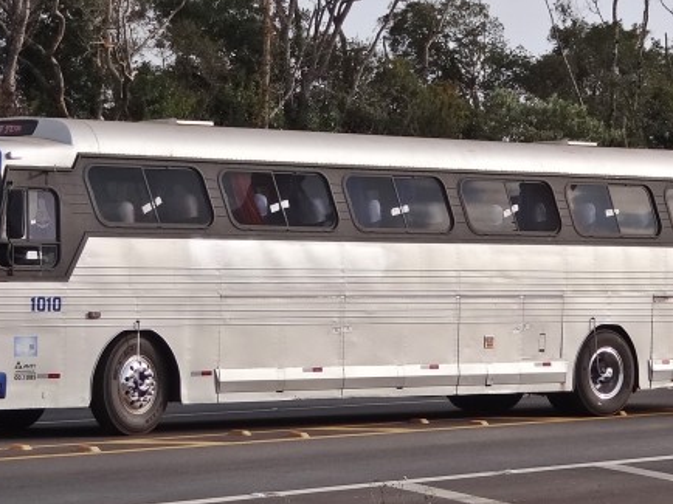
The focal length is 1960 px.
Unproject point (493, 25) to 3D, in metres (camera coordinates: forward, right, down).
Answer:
(75.52, 6.05, -8.71)

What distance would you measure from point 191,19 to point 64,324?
3971 cm

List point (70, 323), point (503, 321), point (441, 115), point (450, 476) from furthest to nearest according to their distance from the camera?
point (441, 115), point (503, 321), point (70, 323), point (450, 476)

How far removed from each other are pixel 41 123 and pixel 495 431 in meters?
5.90

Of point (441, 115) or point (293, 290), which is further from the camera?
point (441, 115)

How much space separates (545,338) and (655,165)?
3015mm

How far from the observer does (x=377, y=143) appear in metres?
22.6

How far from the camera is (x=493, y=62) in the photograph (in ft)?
251

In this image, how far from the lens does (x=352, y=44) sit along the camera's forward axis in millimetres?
60161

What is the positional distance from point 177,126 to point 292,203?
1.61 m

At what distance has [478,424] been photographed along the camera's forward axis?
22.3 m

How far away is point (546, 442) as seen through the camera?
787 inches

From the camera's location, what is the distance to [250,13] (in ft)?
196

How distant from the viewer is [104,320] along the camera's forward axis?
776 inches

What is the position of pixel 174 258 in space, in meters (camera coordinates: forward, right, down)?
(20.46, -1.70, 0.06)

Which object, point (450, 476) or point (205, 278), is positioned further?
point (205, 278)

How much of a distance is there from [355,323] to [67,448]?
463 cm

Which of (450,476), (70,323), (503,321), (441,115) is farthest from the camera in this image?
(441,115)

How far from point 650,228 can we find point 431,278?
3.71 m

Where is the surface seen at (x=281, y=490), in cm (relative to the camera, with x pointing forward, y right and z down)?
(1529, -43, 187)

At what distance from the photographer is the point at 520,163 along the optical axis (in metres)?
23.9

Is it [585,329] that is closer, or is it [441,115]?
[585,329]

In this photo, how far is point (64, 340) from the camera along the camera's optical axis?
19335mm
